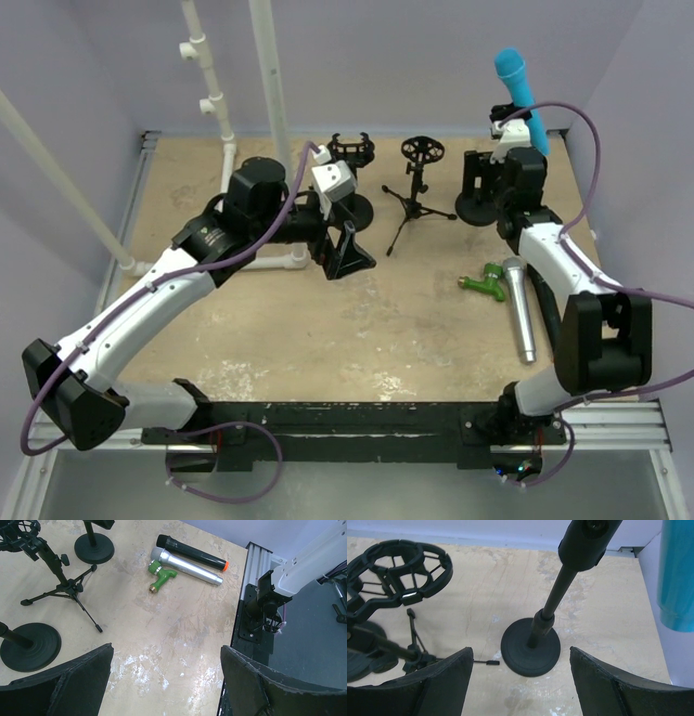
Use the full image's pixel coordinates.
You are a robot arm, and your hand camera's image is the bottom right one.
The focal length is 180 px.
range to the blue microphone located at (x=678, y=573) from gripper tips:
11.1 cm
